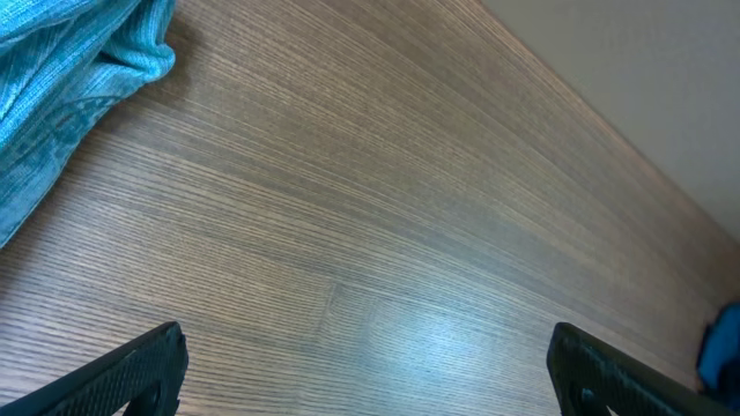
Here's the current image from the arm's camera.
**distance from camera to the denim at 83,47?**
Close to 6.1 inches.

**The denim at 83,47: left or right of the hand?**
Confirmed: left.

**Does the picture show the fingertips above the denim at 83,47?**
No.

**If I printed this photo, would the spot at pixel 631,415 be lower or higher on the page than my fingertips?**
In the photo, the spot at pixel 631,415 appears lower than the fingertips.

